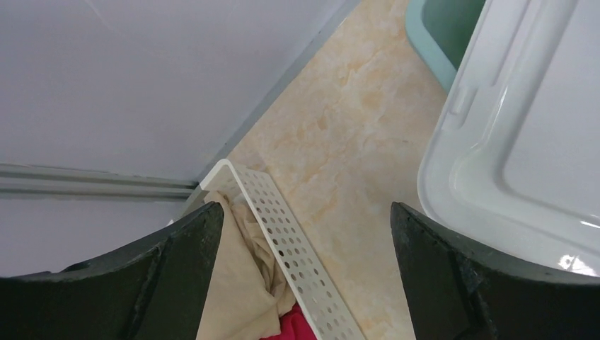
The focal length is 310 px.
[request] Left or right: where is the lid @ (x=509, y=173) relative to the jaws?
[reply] right
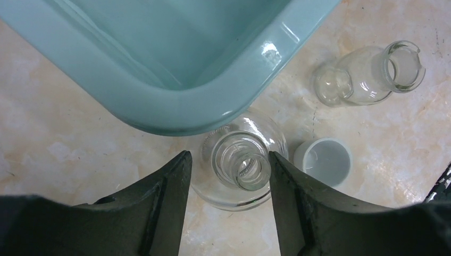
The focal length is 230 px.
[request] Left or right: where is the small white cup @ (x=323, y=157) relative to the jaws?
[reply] right
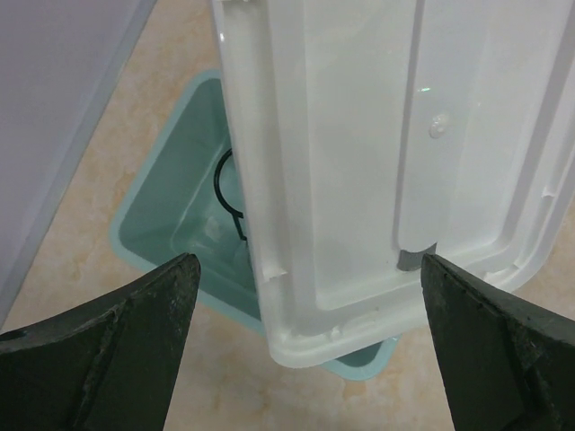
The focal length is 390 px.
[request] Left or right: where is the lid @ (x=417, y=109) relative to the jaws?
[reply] right
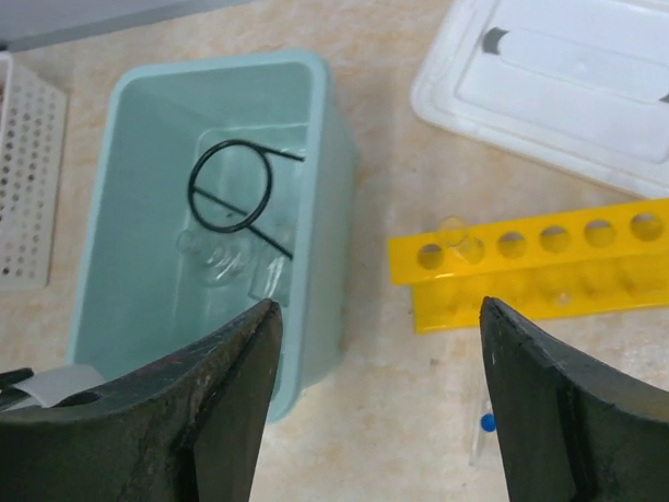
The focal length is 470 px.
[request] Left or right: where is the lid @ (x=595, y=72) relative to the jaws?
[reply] right
